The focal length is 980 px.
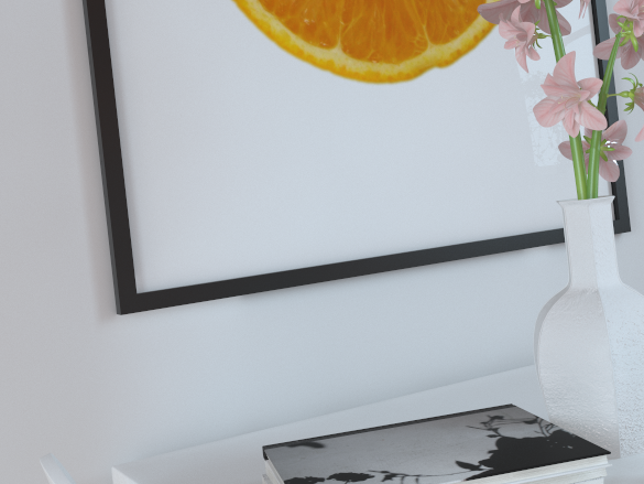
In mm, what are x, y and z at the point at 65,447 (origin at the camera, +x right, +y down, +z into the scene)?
(-283, 226, 1103)

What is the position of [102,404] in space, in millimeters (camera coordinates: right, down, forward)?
(-247, 182, 1123)

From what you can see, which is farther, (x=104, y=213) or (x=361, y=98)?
(x=361, y=98)

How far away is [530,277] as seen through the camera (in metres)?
1.41

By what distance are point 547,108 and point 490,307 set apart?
492 millimetres

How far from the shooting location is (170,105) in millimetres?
1149

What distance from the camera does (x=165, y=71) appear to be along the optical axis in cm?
115

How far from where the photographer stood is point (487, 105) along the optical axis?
1.37 metres

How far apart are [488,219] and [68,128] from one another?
0.59 m

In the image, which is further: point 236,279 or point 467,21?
point 467,21

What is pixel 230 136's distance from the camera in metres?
1.18

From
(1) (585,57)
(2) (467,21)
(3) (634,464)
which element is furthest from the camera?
(1) (585,57)

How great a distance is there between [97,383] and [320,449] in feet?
1.08

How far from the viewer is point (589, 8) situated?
146 centimetres

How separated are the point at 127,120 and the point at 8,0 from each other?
18 centimetres

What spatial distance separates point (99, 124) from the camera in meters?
1.11

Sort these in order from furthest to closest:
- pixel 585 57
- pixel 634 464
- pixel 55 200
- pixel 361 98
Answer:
pixel 585 57, pixel 361 98, pixel 55 200, pixel 634 464

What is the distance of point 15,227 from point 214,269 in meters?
0.23

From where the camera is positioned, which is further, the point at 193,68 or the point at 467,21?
the point at 467,21

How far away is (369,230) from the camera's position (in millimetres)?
1275

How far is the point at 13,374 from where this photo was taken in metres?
1.08

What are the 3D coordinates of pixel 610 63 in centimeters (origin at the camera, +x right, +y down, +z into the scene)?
(28, -17, 94)

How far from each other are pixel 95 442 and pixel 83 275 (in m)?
0.19
